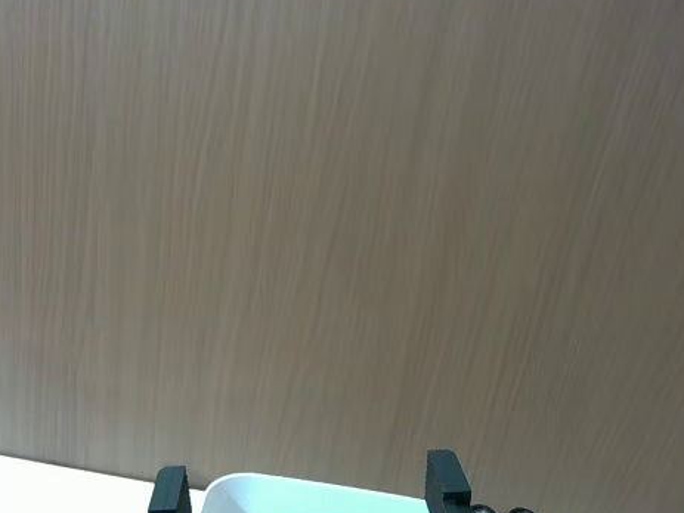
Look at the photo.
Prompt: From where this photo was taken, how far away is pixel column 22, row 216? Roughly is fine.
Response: Roughly 441 millimetres.

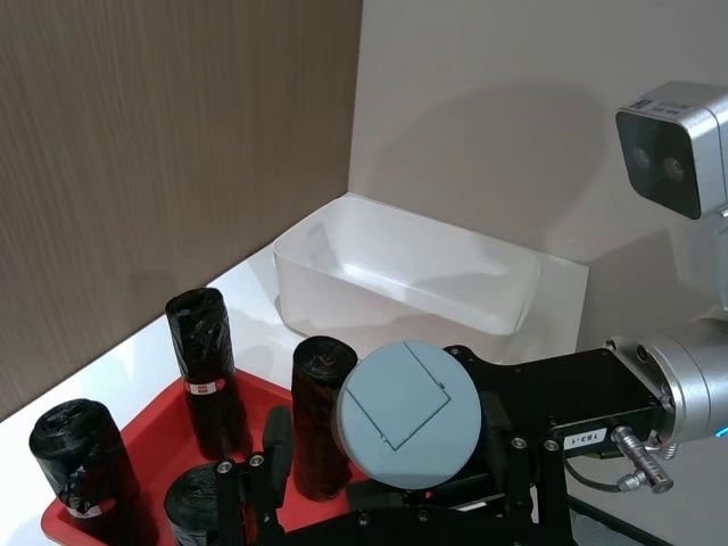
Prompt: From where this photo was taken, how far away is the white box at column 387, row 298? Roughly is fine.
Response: Roughly 453 millimetres.

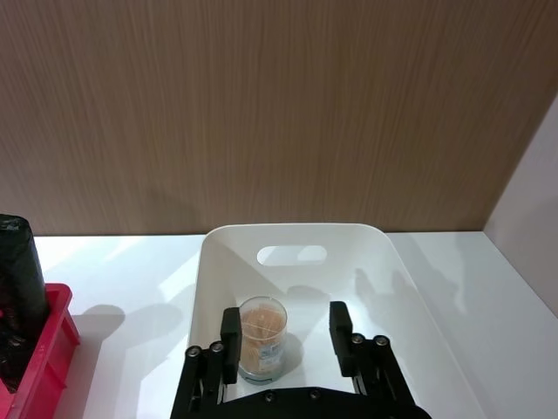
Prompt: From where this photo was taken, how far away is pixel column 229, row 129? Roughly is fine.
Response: Roughly 407 millimetres.

